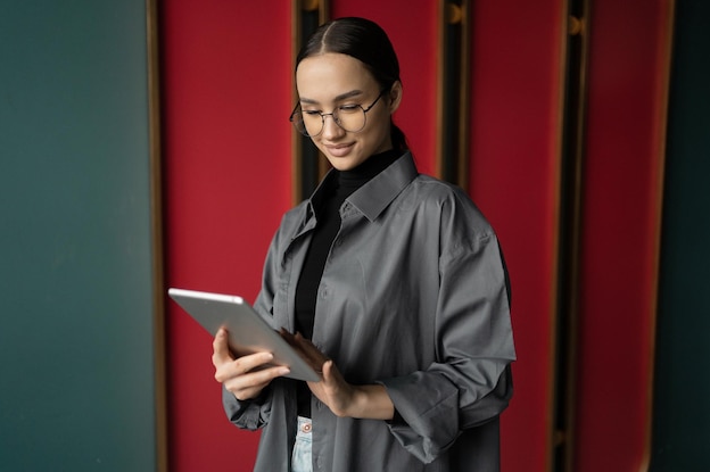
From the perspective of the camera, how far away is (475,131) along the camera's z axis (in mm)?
2250

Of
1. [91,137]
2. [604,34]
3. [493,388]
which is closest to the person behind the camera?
[493,388]

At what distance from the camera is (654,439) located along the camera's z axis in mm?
3033

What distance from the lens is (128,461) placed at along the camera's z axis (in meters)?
1.72

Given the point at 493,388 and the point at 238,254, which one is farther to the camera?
the point at 238,254

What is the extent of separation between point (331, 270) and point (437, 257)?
180 mm

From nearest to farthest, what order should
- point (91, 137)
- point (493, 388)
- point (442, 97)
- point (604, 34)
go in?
1. point (493, 388)
2. point (91, 137)
3. point (442, 97)
4. point (604, 34)

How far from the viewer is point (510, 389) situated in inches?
42.5

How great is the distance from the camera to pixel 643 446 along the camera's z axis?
9.76 feet

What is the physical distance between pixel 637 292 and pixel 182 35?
2192 millimetres

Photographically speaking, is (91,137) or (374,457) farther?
(91,137)

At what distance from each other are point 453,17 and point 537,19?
401mm

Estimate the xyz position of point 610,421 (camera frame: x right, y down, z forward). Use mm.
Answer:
(1120, 813, 2852)

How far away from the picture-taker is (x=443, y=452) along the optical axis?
1047 mm

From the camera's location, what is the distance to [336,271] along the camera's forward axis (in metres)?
1.10

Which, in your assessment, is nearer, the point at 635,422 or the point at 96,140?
the point at 96,140

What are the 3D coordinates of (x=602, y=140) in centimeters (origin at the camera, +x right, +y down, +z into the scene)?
(100, -39, 264)

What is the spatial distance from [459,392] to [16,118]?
3.93ft

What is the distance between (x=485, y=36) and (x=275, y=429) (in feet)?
5.25

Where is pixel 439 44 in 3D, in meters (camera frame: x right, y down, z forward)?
(0.27, -0.61, 2.06)

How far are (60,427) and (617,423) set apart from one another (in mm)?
2297

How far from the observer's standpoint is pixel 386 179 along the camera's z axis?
3.69 ft

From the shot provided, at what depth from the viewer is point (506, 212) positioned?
2357mm
